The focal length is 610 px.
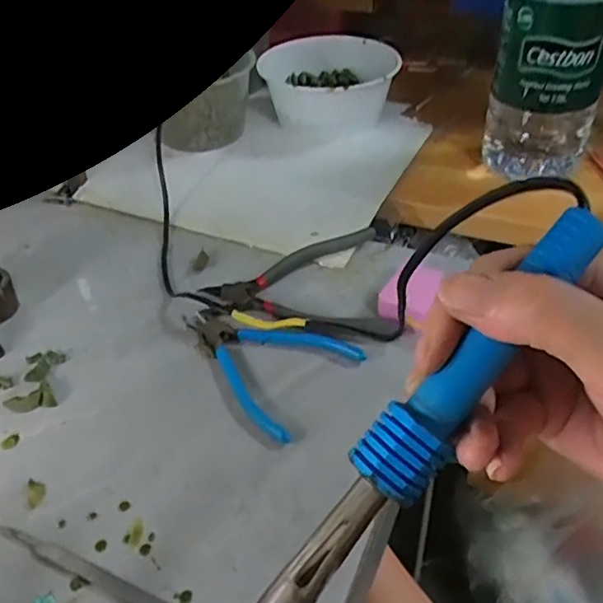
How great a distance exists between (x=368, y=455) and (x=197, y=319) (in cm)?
35.0

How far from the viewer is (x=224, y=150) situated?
2.400ft

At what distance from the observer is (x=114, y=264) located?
1.986 ft

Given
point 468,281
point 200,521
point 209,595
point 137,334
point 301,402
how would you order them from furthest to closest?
point 137,334 → point 301,402 → point 200,521 → point 209,595 → point 468,281

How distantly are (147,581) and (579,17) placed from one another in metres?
0.581

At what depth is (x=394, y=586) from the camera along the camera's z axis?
1.673 feet

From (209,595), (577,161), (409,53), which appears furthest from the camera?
(409,53)

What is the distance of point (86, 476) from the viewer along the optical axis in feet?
1.365

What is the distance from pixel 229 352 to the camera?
19.56 inches

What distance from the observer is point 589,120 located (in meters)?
0.669

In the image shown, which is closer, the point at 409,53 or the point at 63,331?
the point at 63,331

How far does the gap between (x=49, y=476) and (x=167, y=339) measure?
0.471 feet

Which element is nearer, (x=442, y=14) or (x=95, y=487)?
(x=95, y=487)

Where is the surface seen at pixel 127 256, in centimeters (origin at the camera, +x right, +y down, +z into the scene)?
(-17.5, -4.5, 61.2)

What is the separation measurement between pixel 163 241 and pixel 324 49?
1.272ft

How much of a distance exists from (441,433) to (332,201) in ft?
1.592

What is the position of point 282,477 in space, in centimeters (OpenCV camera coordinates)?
(-1.3, 11.7, 40.4)

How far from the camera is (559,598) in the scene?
0.825 meters

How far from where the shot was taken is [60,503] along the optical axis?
0.402 metres

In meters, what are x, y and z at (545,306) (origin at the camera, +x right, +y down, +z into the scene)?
(0.073, 0.002, 0.182)

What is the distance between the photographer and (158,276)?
1.900 feet

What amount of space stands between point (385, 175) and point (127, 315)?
32.5 cm

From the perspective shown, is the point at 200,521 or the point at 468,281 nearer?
the point at 468,281
